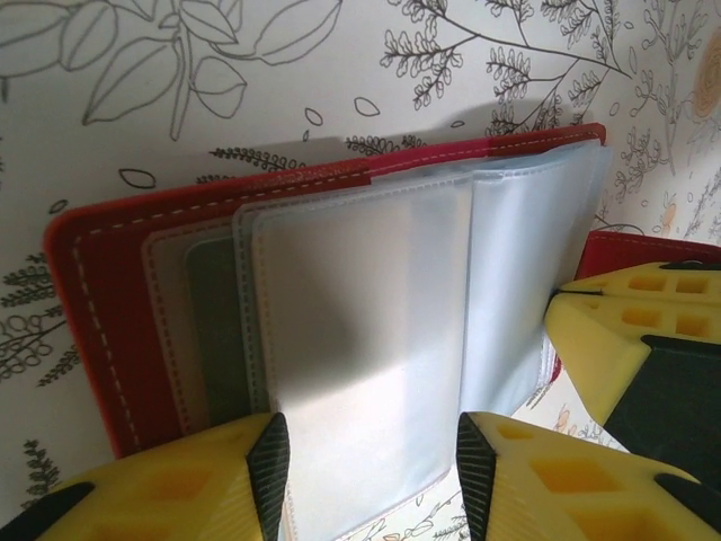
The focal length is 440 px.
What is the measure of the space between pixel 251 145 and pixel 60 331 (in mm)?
45

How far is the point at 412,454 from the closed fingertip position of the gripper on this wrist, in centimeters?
4.3

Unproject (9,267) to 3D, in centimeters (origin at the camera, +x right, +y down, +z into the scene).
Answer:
(-5.3, -0.1, 6.5)

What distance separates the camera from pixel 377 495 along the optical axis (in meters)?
0.124

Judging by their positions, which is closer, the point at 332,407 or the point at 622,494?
the point at 622,494

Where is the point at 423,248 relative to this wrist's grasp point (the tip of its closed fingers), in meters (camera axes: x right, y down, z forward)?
(0.012, -0.040, 0.010)

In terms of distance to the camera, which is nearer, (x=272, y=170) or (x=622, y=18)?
(x=272, y=170)

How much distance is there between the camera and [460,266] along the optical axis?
0.376 ft

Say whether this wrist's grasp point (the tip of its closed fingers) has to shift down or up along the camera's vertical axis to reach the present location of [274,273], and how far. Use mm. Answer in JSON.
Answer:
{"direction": "up", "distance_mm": 34}

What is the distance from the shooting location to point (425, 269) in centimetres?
10.7

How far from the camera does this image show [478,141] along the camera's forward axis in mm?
116

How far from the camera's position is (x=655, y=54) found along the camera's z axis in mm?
162

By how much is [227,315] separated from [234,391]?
1.7 centimetres

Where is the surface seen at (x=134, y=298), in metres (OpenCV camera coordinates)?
(-0.038, 0.004, 0.072)

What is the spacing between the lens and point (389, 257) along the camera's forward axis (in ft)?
0.320

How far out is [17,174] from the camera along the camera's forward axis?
6.2 centimetres

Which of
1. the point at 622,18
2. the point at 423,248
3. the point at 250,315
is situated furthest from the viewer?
the point at 622,18

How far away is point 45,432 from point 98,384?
1.3cm

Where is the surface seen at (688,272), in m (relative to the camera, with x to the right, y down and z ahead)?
(0.106, 0.000, 0.142)

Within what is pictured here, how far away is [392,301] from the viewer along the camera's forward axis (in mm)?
103

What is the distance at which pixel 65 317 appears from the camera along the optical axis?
71 mm

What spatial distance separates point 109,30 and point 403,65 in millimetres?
57

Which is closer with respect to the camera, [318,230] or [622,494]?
[622,494]

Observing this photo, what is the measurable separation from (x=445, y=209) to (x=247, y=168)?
0.154 feet

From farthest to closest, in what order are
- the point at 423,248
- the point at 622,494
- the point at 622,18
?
the point at 622,18, the point at 423,248, the point at 622,494

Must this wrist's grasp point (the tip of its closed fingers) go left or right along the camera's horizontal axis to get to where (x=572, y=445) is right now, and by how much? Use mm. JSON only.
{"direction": "right", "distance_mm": 33}

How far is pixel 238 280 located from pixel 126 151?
2.8 centimetres
